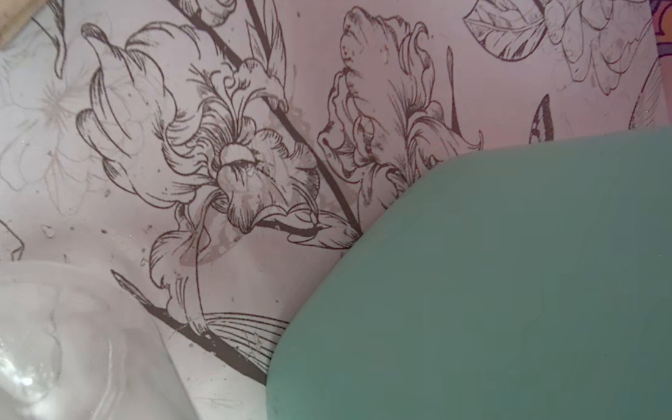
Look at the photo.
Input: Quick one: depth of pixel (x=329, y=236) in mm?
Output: 203 mm
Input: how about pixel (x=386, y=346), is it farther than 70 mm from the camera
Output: Yep
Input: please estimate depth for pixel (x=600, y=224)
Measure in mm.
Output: 140 mm
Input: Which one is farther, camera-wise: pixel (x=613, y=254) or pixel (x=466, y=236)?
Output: Pixel (x=466, y=236)
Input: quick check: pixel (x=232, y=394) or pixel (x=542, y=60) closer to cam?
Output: Pixel (x=232, y=394)
